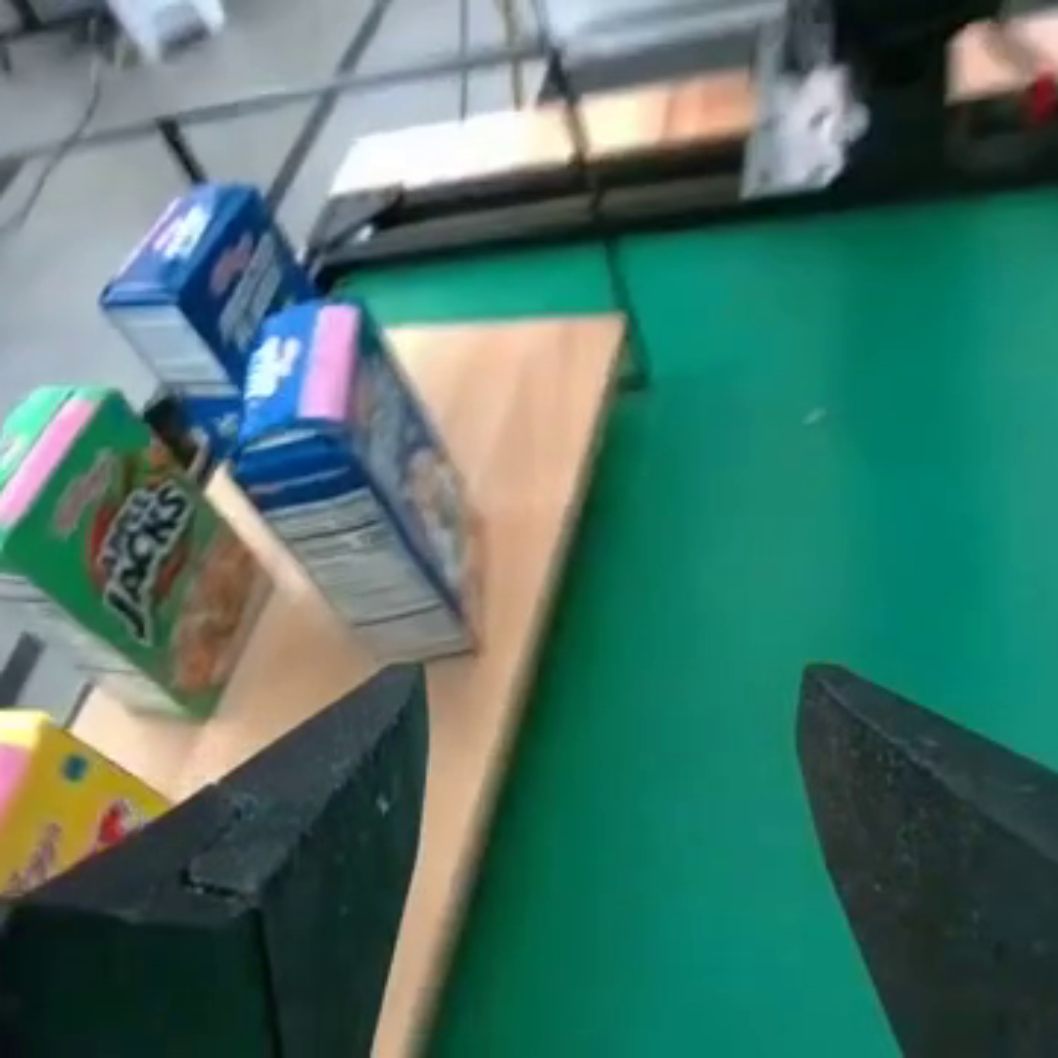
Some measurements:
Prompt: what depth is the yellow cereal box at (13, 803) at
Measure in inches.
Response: About 9.2 in.

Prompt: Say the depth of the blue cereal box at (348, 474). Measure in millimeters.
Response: About 288 mm.

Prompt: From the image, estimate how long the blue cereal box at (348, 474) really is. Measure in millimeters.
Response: About 134 mm.

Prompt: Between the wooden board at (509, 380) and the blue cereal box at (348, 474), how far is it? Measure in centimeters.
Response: About 18.6 cm.

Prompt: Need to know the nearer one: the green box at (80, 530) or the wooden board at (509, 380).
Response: The green box.

